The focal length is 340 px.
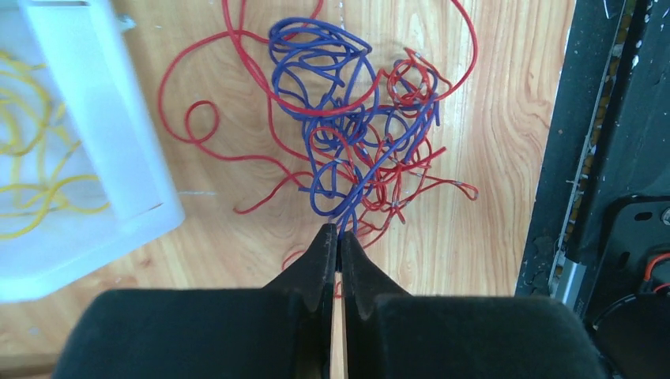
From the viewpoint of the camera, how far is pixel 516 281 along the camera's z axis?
0.813 feet

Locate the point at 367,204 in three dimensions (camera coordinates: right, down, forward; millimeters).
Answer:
(16, 7, 207)

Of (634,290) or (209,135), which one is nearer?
(209,135)

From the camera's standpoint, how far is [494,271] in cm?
24.3

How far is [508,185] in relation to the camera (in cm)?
21.3

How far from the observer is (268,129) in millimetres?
191

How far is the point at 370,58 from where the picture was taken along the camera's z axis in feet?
0.58

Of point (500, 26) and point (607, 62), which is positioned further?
point (607, 62)

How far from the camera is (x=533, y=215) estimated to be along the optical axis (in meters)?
0.24

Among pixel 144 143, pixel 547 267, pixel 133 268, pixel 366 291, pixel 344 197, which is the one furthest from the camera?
pixel 547 267

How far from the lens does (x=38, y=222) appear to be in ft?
0.58

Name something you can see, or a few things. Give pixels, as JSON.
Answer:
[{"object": "cables", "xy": [355, 150]}]

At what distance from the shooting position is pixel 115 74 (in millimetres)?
143

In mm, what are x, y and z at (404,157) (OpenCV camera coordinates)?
(35, -20, 188)

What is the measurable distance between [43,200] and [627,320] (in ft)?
1.23

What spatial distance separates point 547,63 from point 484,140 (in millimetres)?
50

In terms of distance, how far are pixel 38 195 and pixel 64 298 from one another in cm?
8.8

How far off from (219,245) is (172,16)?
5.25 inches
